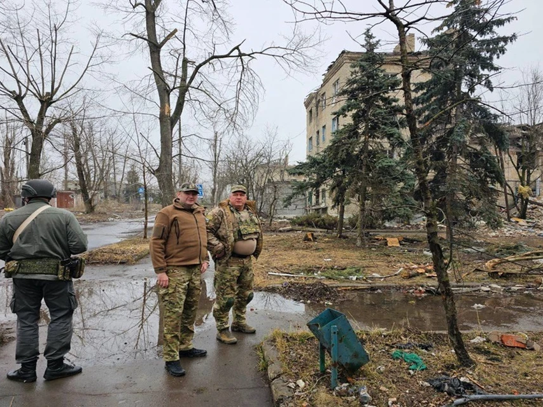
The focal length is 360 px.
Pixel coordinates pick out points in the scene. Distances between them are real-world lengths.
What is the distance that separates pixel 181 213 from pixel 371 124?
433 inches

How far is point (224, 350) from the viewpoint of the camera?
4.26 meters

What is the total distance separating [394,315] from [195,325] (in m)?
3.21

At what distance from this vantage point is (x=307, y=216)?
863 inches

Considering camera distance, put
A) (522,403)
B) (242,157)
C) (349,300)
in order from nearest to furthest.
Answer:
(522,403)
(349,300)
(242,157)

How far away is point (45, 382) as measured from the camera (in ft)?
11.4

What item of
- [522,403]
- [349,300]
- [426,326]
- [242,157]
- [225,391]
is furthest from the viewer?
[242,157]

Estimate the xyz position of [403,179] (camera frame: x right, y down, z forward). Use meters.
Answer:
(4.95, -0.92, 13.24)

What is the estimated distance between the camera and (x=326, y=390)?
3087mm

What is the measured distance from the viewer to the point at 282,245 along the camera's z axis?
47.6 feet

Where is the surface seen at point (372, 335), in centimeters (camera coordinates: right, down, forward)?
(123, 160, 427)

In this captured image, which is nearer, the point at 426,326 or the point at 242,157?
the point at 426,326

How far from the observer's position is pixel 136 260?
10.5m

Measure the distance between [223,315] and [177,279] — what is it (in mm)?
988

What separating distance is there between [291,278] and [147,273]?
3.62 metres

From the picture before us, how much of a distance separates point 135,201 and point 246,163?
48622mm

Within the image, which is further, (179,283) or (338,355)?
(179,283)

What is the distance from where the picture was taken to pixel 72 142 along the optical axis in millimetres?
25086

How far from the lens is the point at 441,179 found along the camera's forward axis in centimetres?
1458

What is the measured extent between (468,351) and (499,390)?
34.3 inches

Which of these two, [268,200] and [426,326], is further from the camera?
[268,200]

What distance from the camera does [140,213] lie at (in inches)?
1849

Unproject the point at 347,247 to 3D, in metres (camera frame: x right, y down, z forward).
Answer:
(2.92, 1.70, 13.62)
